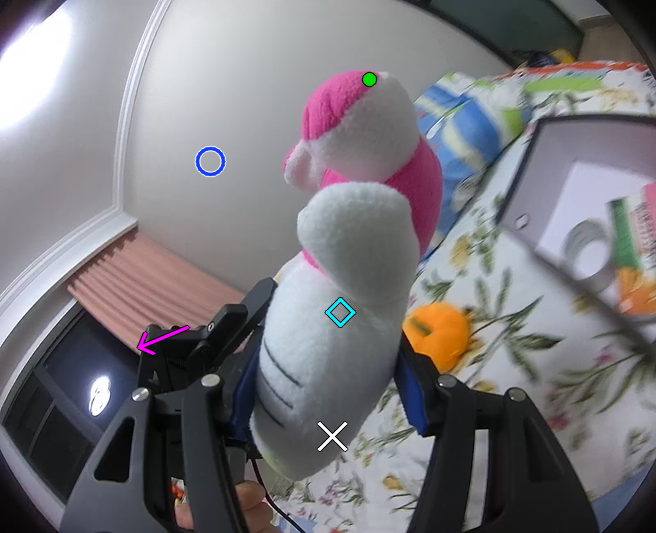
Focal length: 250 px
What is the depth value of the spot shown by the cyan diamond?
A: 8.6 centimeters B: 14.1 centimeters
A
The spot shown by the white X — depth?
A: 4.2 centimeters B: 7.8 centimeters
B
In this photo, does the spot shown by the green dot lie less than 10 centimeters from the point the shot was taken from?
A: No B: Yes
B
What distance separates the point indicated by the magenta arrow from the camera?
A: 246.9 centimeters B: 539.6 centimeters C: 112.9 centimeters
C
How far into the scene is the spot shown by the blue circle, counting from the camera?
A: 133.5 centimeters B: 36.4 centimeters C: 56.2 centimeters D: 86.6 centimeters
A
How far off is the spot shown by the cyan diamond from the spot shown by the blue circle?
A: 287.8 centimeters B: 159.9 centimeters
B
